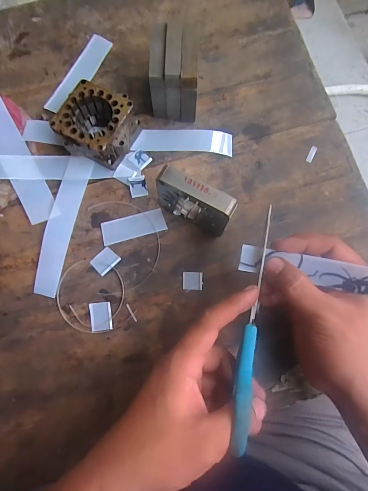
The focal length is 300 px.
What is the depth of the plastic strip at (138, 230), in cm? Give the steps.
Opposite edges: (102, 236), (164, 218)
Physical span ≈ 7.1 cm
Span in the image = √((164 - 102)² + (236 - 218)²) = 65 px
Distance = focal length · physical span / span in the image = 300 · 7.1 / 65 = 32.8 cm
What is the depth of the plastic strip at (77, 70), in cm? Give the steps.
Opposite edges: (105, 38), (53, 112)
Physical span ≈ 11.1 cm
Span in the image = √((105 - 53)² + (112 - 38)²) = 90 px
Distance = focal length · physical span / span in the image = 300 · 11.1 / 90 = 37.0 cm
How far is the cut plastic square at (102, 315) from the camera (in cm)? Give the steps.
Opposite edges: (99, 302), (102, 331)
Physical span ≈ 3.0 cm
Span in the image = √((102 - 99)² + (331 - 302)²) = 29 px
Distance = focal length · physical span / span in the image = 300 · 3.0 / 29 = 31.0 cm
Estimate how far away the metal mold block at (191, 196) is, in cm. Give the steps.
Opposite edges: (155, 179), (230, 218)
Physical span ≈ 8.1 cm
Span in the image = √((230 - 155)² + (218 - 179)²) = 85 px
Distance = focal length · physical span / span in the image = 300 · 8.1 / 85 = 28.6 cm
